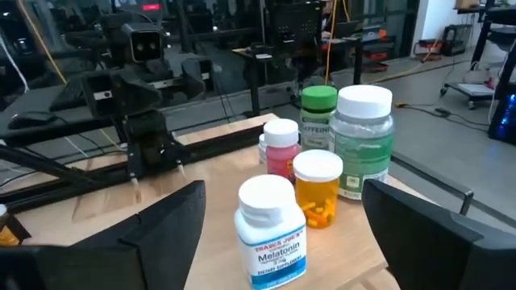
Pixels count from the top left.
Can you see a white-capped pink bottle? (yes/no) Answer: yes
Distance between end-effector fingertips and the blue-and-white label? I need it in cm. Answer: 10.5
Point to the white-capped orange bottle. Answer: <317, 188>
